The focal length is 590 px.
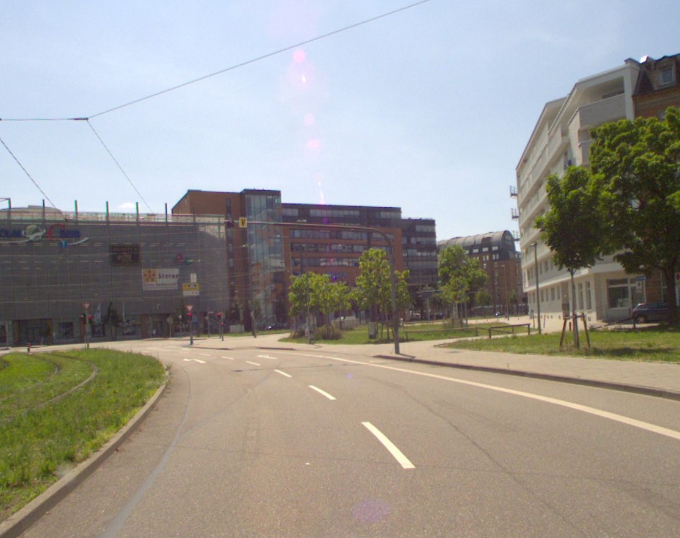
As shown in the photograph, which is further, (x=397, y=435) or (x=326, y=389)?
(x=326, y=389)

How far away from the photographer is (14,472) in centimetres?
584

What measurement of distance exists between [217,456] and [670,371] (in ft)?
33.3

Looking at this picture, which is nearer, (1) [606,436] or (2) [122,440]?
(1) [606,436]

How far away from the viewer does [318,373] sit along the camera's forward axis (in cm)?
1894

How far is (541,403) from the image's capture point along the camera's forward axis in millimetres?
10203

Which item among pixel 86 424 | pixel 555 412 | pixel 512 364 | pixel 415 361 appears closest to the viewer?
pixel 86 424

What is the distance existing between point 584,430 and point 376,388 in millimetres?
6744

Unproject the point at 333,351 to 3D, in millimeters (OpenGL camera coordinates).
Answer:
(-380, -4594, -32758)

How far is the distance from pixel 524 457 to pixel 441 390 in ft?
22.2

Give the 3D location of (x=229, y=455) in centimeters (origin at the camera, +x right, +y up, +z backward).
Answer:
(-132, -222, -695)

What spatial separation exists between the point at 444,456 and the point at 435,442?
3.10 ft

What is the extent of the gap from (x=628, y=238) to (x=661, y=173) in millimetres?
4321

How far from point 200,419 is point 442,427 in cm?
415

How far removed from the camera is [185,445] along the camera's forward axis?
7.64 meters

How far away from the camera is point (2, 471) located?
19.0ft

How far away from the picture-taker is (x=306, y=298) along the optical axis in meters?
51.9

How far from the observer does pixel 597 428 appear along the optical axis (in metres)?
7.73

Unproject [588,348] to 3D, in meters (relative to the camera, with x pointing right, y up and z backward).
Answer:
(8.35, -2.67, -19.84)

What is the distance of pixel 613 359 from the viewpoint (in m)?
15.7

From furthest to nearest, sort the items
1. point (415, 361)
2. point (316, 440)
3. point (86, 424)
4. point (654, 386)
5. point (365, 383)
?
1. point (415, 361)
2. point (365, 383)
3. point (654, 386)
4. point (86, 424)
5. point (316, 440)

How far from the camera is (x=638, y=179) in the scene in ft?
95.7

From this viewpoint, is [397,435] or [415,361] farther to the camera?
[415,361]
